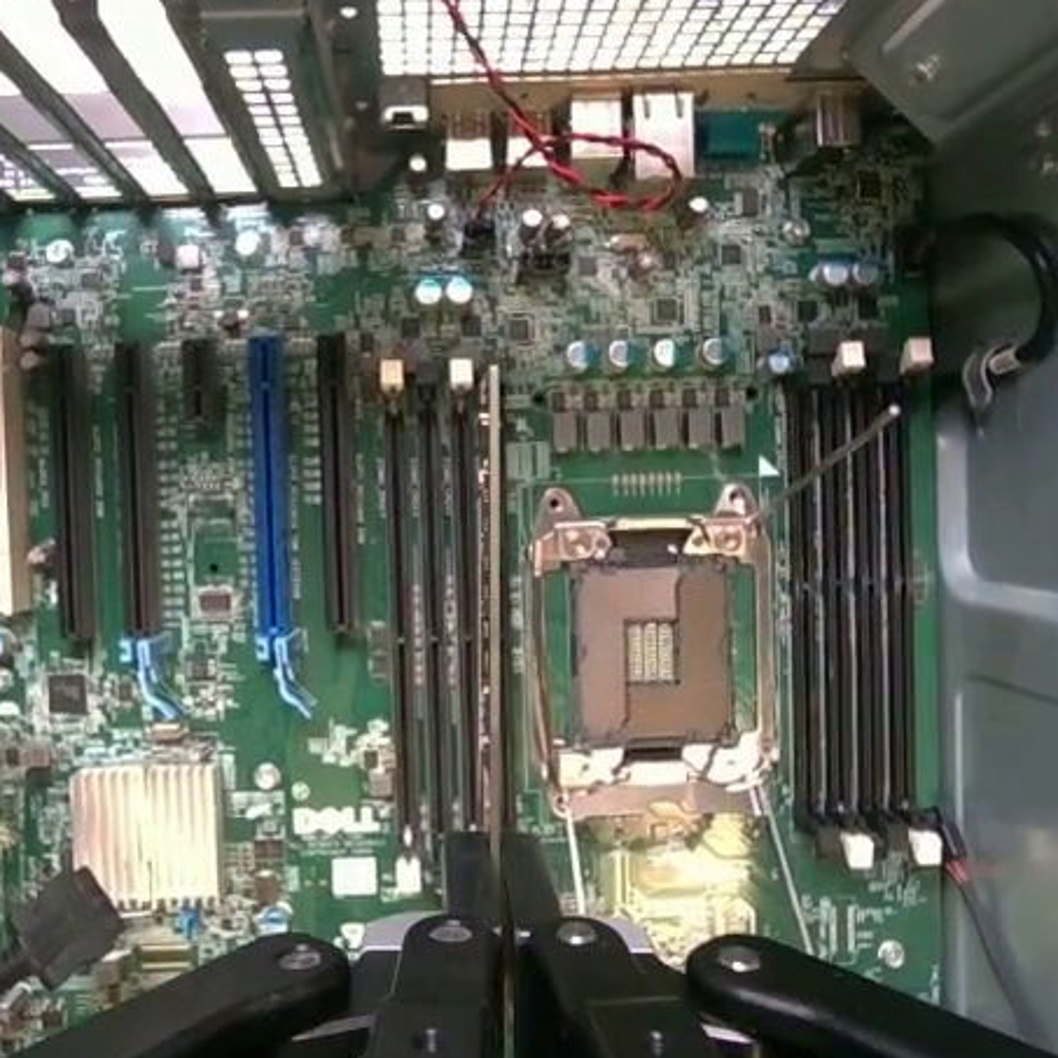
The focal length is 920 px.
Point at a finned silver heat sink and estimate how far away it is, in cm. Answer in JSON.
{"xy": [143, 834], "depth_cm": 28.1}
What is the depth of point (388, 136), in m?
0.28
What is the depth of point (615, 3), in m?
0.21
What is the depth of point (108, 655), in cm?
28.8
